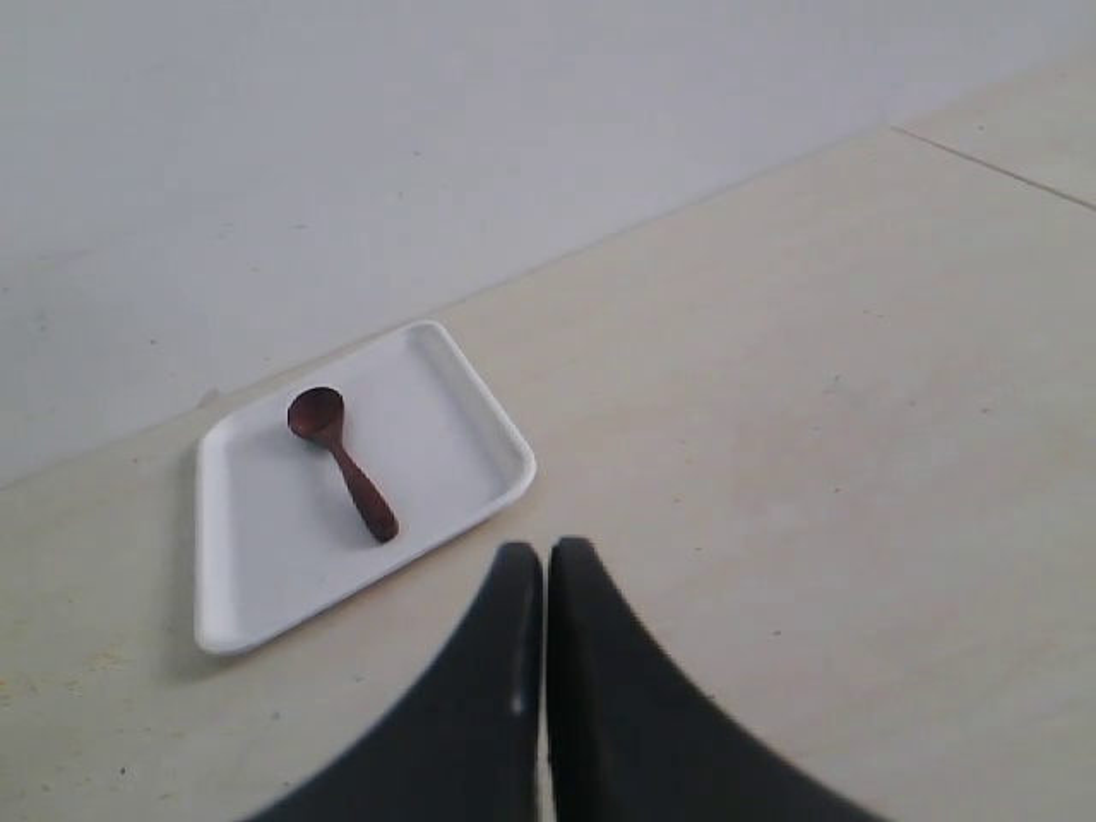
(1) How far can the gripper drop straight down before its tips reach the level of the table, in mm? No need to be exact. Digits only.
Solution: 193
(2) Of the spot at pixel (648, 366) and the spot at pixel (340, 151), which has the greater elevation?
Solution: spot at pixel (340, 151)
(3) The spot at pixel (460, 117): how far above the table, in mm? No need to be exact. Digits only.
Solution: 133
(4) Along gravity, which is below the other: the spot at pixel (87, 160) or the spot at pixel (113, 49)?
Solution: spot at pixel (87, 160)
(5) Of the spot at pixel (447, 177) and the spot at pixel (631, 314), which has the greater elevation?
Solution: spot at pixel (447, 177)
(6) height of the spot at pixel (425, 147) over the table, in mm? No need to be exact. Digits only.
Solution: 122
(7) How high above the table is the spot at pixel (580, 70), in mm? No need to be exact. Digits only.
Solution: 131
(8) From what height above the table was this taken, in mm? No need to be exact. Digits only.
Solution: 279
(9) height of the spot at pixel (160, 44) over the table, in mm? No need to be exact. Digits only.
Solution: 249
